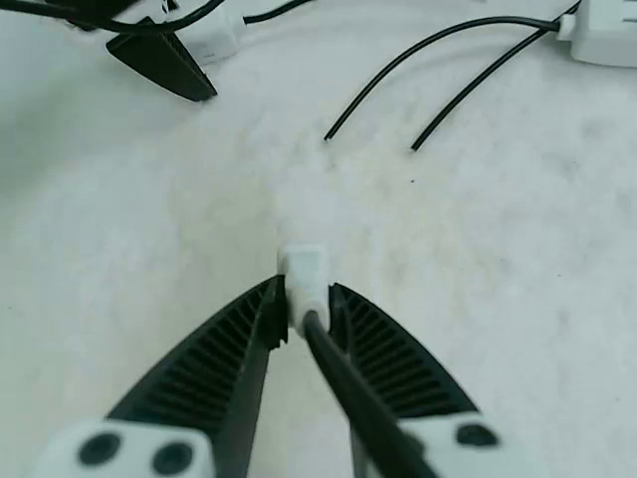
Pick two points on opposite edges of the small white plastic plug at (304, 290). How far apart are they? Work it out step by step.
True span ≈ 1.2 cm
Opposite edges: (286, 290), (327, 290)
Span in the image = 327 - 286 = 41 px
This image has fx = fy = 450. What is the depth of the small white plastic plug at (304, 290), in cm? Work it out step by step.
Depth = focal length * true span / span in the image = 450 * 1.2 / 41 = 13.2 cm
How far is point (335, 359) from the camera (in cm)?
9.7
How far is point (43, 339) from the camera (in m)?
0.225
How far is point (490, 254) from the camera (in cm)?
19.4
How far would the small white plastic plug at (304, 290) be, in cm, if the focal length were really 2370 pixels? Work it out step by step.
Depth = focal length * true span / span in the image = 2370 * 1.2 / 41 = 69.4 cm
